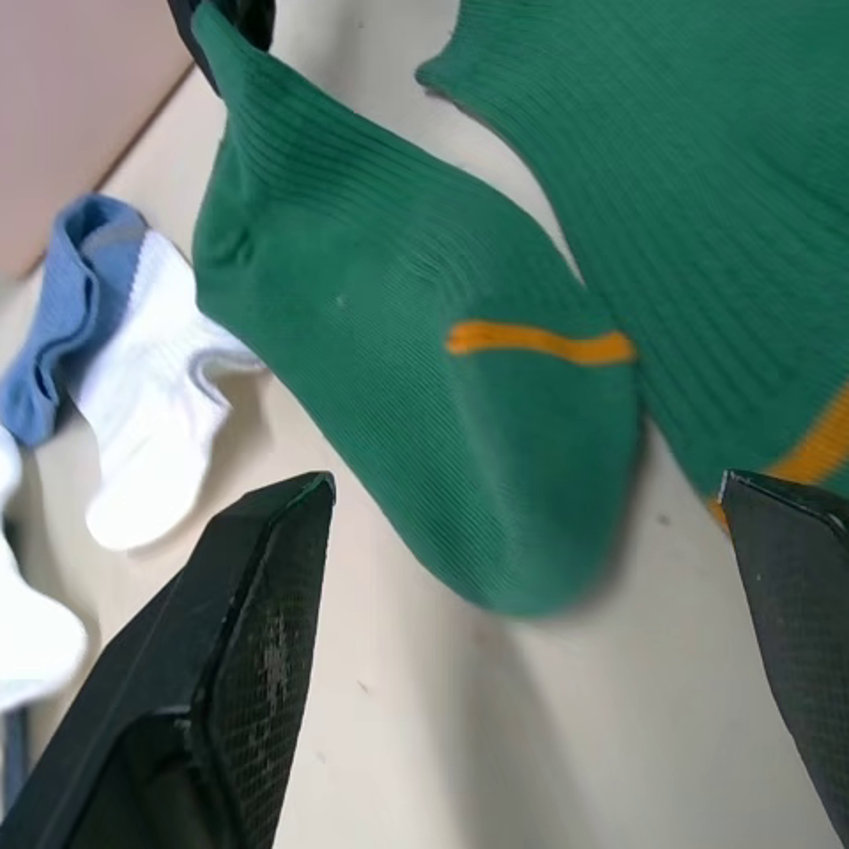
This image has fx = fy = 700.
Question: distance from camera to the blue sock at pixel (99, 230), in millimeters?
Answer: Roughly 325 mm

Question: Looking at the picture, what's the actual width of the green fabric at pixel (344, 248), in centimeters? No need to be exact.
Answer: Roughly 8 cm

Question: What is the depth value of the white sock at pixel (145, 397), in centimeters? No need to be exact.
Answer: Roughly 25 cm

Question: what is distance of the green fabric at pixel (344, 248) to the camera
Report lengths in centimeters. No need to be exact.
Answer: Roughly 20 cm

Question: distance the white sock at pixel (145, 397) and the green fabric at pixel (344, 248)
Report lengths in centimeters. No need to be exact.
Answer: Roughly 10 cm

